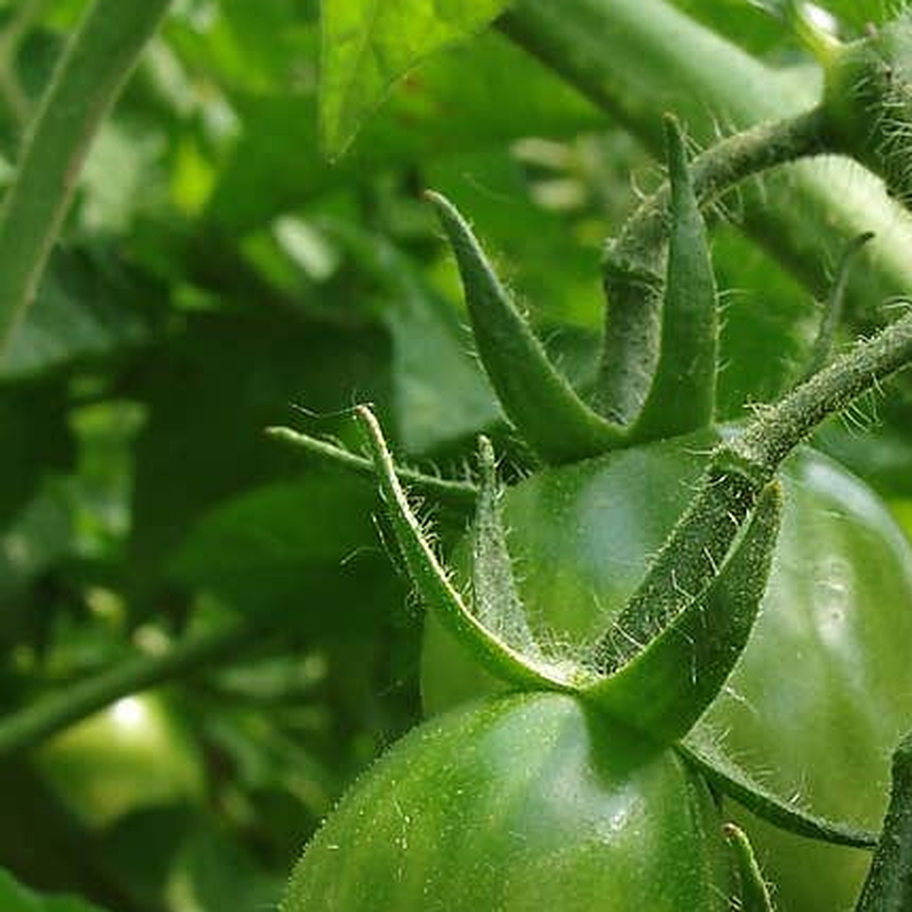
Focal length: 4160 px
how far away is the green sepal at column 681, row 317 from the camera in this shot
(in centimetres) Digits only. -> 39.3
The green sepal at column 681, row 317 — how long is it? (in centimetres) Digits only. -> 3.0
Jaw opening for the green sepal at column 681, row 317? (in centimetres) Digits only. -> 0.5
